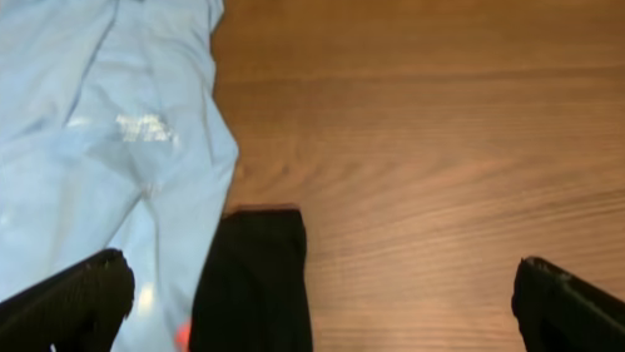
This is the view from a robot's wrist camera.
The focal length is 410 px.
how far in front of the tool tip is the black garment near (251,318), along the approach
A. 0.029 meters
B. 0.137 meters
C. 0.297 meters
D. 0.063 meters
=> B.
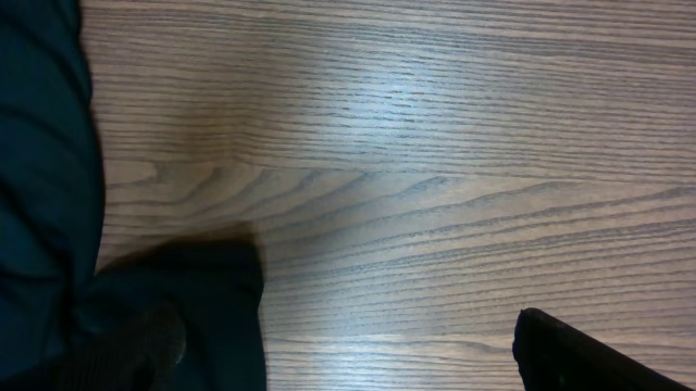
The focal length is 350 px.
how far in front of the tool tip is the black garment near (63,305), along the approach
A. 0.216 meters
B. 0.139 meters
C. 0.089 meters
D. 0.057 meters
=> C.
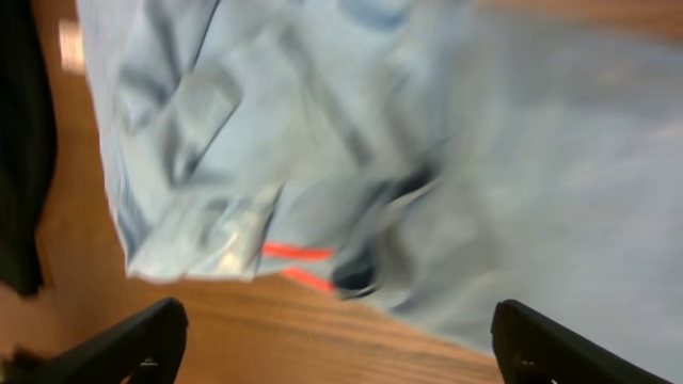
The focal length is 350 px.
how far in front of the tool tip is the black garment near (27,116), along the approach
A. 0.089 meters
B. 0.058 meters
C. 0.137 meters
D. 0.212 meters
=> D.
